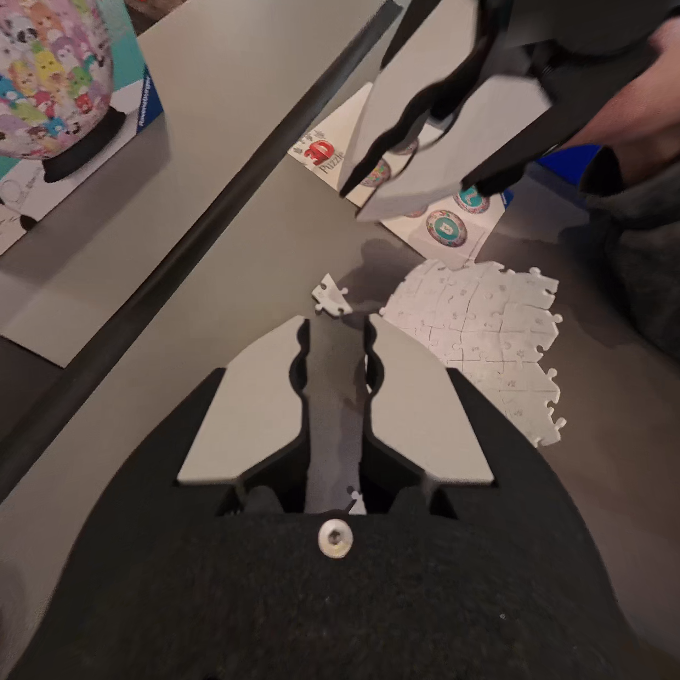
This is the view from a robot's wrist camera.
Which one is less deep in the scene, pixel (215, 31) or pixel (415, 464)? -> Pixel (415, 464).
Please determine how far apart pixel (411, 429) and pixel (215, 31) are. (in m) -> 0.437 meters.
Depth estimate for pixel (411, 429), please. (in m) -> 0.073 meters.
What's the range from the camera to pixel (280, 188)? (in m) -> 0.266 meters.
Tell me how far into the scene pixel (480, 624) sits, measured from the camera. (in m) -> 0.040 meters.
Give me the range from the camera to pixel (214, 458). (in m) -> 0.066 meters.
